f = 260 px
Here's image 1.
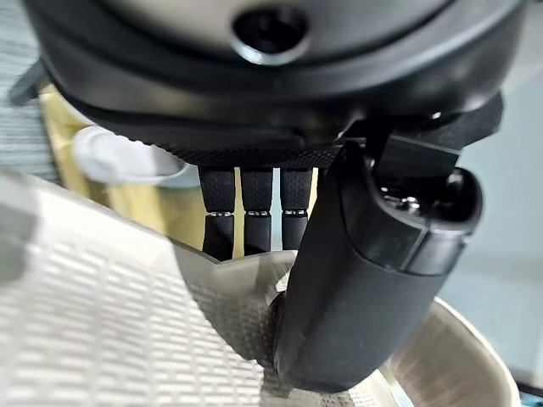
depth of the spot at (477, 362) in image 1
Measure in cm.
I'd say 9.4 cm.
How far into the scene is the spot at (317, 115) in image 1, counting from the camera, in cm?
It's 5.5 cm away.
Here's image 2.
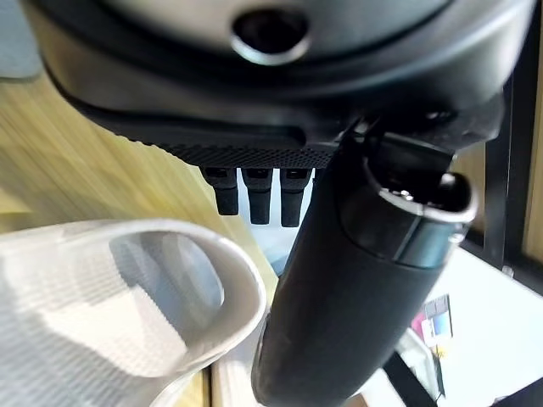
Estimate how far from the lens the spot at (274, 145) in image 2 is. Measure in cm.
6.5 cm from the camera.
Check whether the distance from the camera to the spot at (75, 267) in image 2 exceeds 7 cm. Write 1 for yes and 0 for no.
1
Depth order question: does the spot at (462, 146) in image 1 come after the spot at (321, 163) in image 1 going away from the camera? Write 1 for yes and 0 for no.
0
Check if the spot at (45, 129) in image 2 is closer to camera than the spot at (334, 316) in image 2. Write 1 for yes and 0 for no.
0
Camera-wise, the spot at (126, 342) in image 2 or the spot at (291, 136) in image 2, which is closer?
The spot at (291, 136) in image 2 is closer.
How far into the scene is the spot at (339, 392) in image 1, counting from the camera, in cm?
Roughly 8.8 cm from the viewpoint.
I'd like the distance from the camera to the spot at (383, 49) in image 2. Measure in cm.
Close to 4.7 cm.
